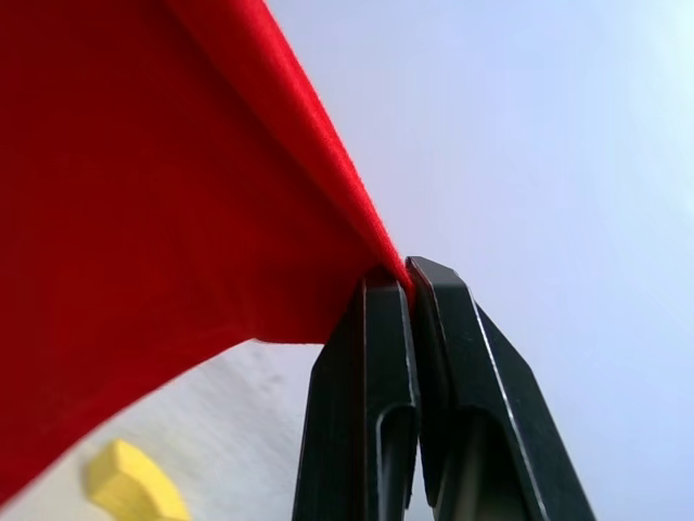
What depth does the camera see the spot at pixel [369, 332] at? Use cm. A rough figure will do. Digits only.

7

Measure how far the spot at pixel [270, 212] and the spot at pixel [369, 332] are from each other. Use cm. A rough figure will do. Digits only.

4

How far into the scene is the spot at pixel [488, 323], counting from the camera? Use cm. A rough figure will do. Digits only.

7

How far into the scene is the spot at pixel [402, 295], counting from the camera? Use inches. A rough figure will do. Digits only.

3

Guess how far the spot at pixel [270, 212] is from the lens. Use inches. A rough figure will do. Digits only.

4

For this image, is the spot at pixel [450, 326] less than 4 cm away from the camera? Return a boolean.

false

